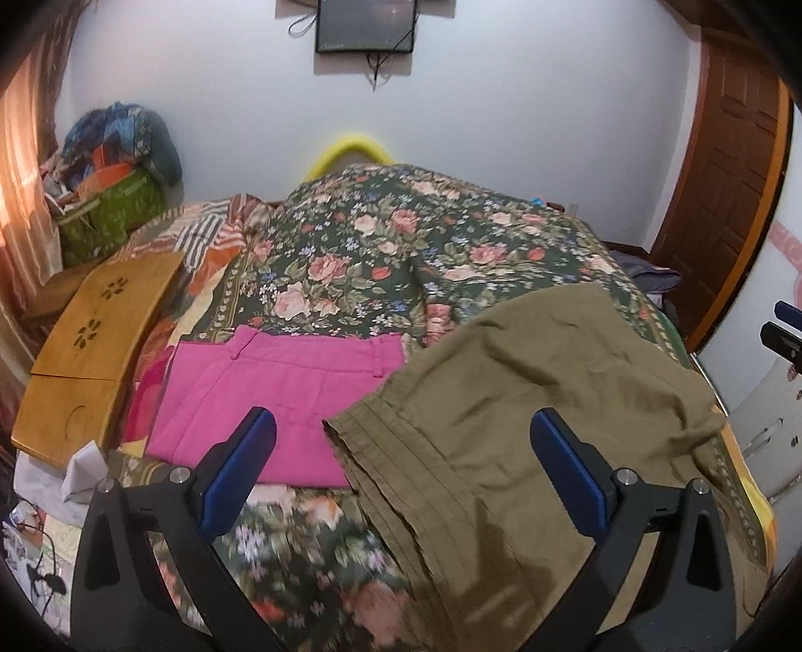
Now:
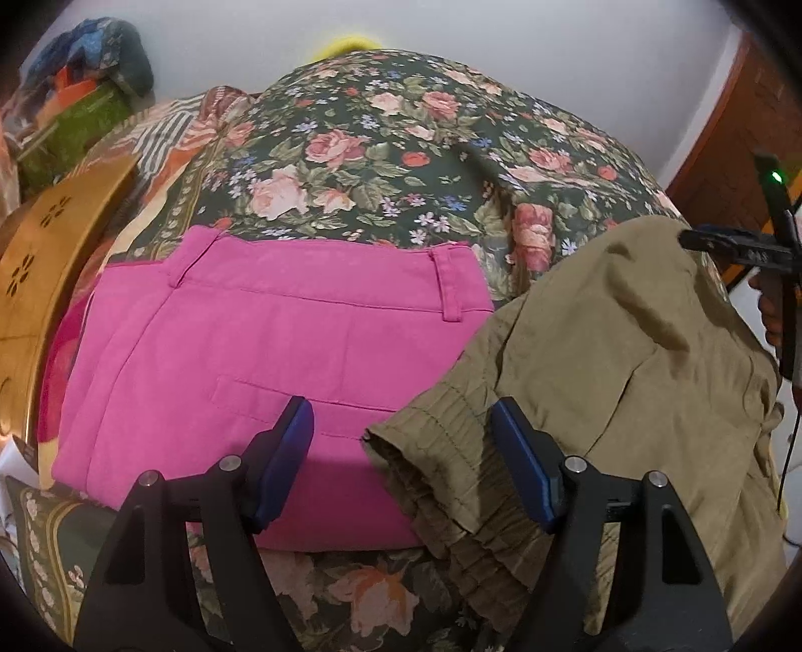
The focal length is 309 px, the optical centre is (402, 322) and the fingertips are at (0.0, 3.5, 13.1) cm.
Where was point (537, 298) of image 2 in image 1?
[415, 359]
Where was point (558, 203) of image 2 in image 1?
[457, 299]
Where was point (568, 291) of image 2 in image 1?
[438, 355]
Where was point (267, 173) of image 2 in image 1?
[284, 287]
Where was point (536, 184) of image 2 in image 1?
[459, 283]
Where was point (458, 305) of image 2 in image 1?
[381, 368]
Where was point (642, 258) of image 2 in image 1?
[516, 325]
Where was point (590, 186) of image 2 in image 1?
[504, 274]
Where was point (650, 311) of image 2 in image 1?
[519, 361]
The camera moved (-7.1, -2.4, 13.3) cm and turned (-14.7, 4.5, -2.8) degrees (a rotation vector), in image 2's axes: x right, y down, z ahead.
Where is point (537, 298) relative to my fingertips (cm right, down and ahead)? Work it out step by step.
In image 1: (415, 359)
Lens distortion: small
Corrected for the turn = (415, 359) rotated by (14.7, -4.5, 2.8) degrees = (391, 279)
Parallax in x = 391 - 537 = -146 px
Pixels from centre = 391 - 402 = -11 px
Depth = (focal length * move right - pixels from centre * move ahead) / parallax = (309 * (-7.1) - (-11) * 13.3) / (-146) = (-2193.9 - (-146.3)) / (-146) = -2047.6 / (-146) = 14.0 cm
Right of the camera: about 6.6 cm
Down from the camera: about -1.2 cm
From the fingertips = (right, down, depth) - fingertips = (6.6, -1.2, 14.0) - (0.0, 3.5, 13.1) = (6.6, -4.7, 0.9) cm
If I closed now, would that point be between the fingertips? no
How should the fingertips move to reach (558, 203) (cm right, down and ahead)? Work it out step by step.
In image 1: (457, 299)
Lens distortion: too large to triangulate
Estimated depth: about 18.5 cm
Right of the camera: about 10.9 cm
Down from the camera: about -8.3 cm
From the fingertips = (right, down, depth) - fingertips = (10.9, -8.3, 18.5) - (0.0, 3.5, 13.1) = (10.9, -11.8, 5.4) cm
If I closed now, would that point be between the fingertips? no
